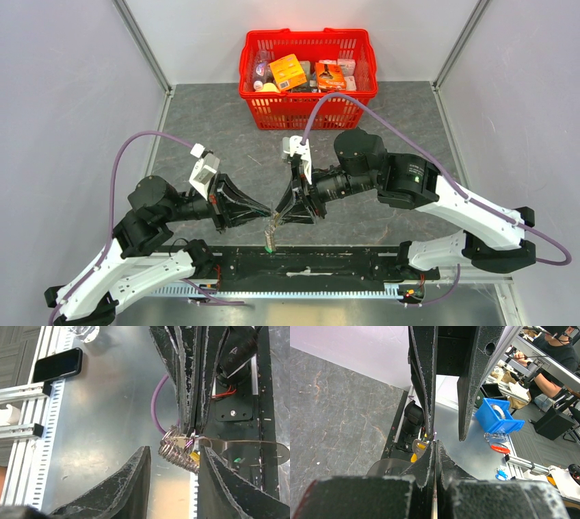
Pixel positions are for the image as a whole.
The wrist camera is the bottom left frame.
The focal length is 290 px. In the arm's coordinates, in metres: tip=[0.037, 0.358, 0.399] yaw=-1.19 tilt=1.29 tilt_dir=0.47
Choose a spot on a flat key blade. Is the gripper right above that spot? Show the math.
Flat key blade: at (253, 448)
Spot straight below the gripper: (184, 460)
Error right in the picture ≈ 0.014 m
Error up in the picture ≈ 0.110 m
Picture right, in the arm's axes = (cos(yaw), sin(yaw)) = (cos(-1.19), sin(-1.19)) = (0.372, -0.928)
Picture up, in the arm's axes = (-sin(yaw), cos(yaw)) = (0.928, 0.372)
Move = error right · picture right + error up · picture up = 0.014 · (0.372, -0.928) + 0.110 · (0.928, 0.372) = (0.107, 0.028) m
Goal = tip + move = (0.037, 0.358) + (0.107, 0.028) = (0.144, 0.386) m
Distance to move = √(0.107² + 0.028²) = 0.111 m
Lined up (within 0.02 m)? 0.111 ≥ 0.02, so no
